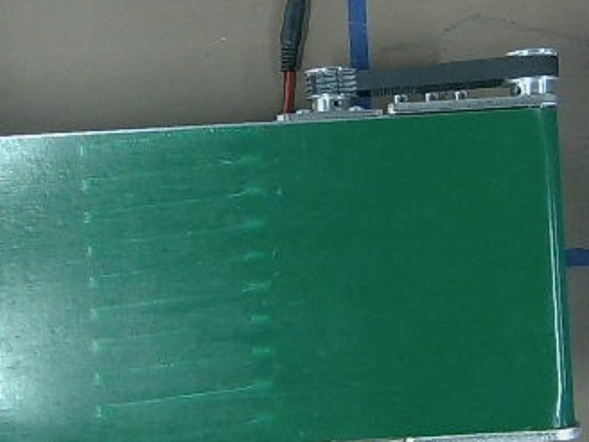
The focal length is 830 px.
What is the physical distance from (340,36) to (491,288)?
0.16 meters

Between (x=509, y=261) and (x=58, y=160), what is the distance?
214mm

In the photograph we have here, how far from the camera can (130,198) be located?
39.2cm

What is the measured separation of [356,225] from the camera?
1.261 ft

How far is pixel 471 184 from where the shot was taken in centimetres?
38.0

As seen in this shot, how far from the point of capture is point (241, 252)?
38.9cm

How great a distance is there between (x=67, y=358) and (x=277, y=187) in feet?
0.41

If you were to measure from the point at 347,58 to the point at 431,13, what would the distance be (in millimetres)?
52

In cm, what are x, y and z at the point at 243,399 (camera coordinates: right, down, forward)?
(-2.3, 8.3, 38.9)

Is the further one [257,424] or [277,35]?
[277,35]

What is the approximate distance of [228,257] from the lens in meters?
0.39

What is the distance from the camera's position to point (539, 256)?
1.242 feet

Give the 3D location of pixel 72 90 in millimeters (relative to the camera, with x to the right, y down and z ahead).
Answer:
(-119, -71, 459)

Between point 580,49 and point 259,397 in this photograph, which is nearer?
point 259,397

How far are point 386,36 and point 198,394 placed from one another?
21.1cm

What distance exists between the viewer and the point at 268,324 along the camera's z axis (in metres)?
0.39

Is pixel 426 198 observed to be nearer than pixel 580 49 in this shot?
Yes

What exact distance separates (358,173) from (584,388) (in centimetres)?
18.3

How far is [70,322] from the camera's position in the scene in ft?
1.30

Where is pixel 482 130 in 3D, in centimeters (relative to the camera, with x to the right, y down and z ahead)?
(8.7, -4.2, 37.8)

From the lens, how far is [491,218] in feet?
1.25
